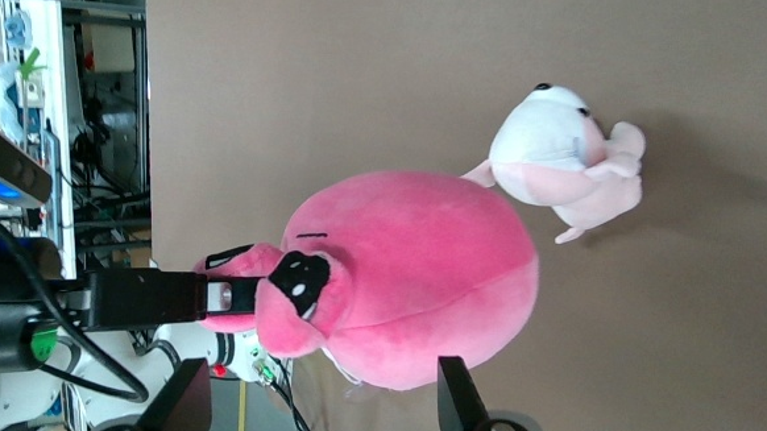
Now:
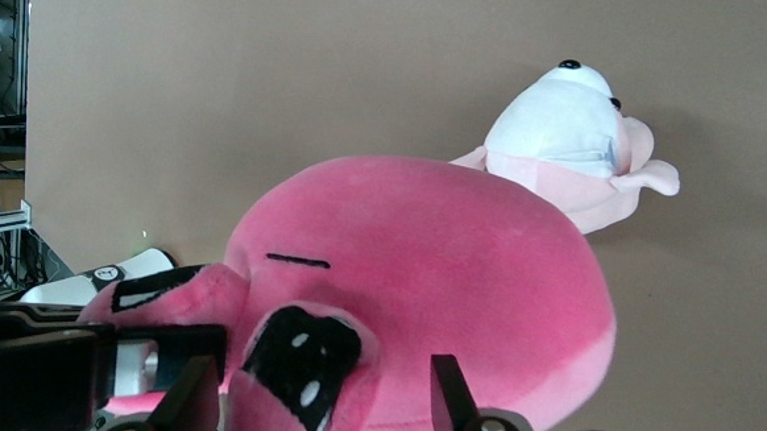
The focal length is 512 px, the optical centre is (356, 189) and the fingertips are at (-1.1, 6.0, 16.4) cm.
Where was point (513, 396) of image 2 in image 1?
[439, 306]
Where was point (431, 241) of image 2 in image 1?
[387, 215]
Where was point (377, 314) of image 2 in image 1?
[349, 258]
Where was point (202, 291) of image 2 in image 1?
[255, 256]
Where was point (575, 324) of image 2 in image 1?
[484, 262]
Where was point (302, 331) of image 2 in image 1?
[297, 261]
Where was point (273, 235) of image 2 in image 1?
[300, 223]
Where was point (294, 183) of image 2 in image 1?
[317, 194]
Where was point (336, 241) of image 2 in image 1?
[332, 221]
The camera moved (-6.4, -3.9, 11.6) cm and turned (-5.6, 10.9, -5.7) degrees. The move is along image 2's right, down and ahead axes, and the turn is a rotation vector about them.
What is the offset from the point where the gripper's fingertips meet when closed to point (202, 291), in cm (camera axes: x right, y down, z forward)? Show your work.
Match in image 1: (255, 256)
Lens distortion: small
With the camera's turn undone = (255, 256) rotated by (5.6, -10.9, 5.7) degrees = (146, 192)
Shift in y = 192 - 291 = -99 px
Pixels from centre = 192 - 189 = 3 px
Depth = (focal length * move down - pixels from centre * move ahead) / shift = (512 * (-3.9) - 3 * 11.6) / (-99) = (-1996.8 - 34.8) / (-99) = -2031.6 / (-99) = 20.5 cm
Right of the camera = (x - centre x) * depth / focal length = (202 - 356) * 20.5 / 512 = -6.2 cm
Down from the camera = (y - centre y) * depth / focal length = (291 - 189) * 20.5 / 512 = 4.1 cm
Offset = (right, down, depth) - fingertips = (-6.2, 4.1, 20.5) - (-1.1, 6.0, 16.4) = (-5.1, -1.9, 4.1) cm
Between the fingers? no
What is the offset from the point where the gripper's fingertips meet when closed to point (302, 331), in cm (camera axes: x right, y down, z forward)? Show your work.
Match in image 1: (297, 261)
Lens distortion: small
With the camera's turn undone = (297, 261) rotated by (5.6, -10.9, 5.7) degrees = (191, 201)
Shift in y = 201 - 331 = -130 px
Pixels from centre = 201 - 189 = 12 px
Depth = (focal length * move down - pixels from centre * move ahead) / shift = (512 * (-3.9) - 12 * 11.6) / (-130) = (-1996.8 - 139.2) / (-130) = -2136 / (-130) = 16.4 cm
Right of the camera = (x - centre x) * depth / focal length = (302 - 356) * 16.4 / 512 = -1.7 cm
Down from the camera = (y - centre y) * depth / focal length = (331 - 189) * 16.4 / 512 = 4.5 cm
Offset = (right, down, depth) - fingertips = (-1.7, 4.5, 16.4) - (-1.1, 6.0, 16.4) = (-0.6, -1.5, 0.0) cm
Between the fingers? maybe
